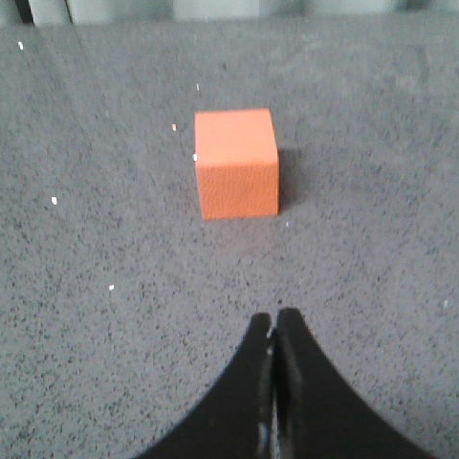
- What's the actual width across the orange cube at [237, 160], in inches? Answer in a sentence.
- The width of the orange cube at [237, 160] is 2.3 inches.
- What's the physical length of the orange cube at [237, 160], in inches? Answer in a sentence.
- Based on the photo, the length of the orange cube at [237, 160] is estimated at 3.2 inches.
- Please report the distance between the lens and the orange cube at [237, 160]. Measure in inches. Answer in a sentence.
- The orange cube at [237, 160] lies at roughly 13.1 inches from the camera.
